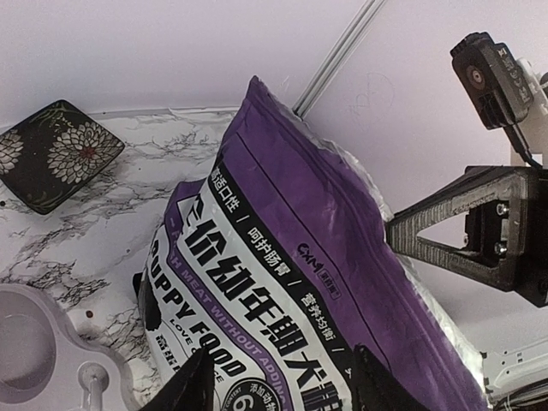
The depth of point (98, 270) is 32.6 centimetres.
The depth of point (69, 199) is 35.4 centimetres.
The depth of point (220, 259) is 18.7 centimetres.
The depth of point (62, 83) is 38.3 centimetres.
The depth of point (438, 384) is 11.7 centimetres.
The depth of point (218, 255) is 18.7 centimetres.
